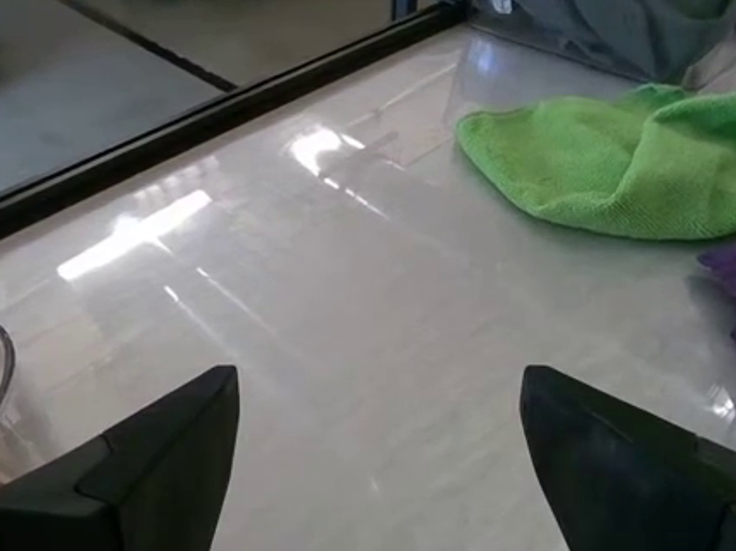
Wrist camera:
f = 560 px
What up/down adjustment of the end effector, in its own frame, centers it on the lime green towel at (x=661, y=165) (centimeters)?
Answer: Go 2.0cm up.
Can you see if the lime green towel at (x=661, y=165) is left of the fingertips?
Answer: no
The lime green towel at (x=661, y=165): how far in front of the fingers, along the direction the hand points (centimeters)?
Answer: 21.7cm more.
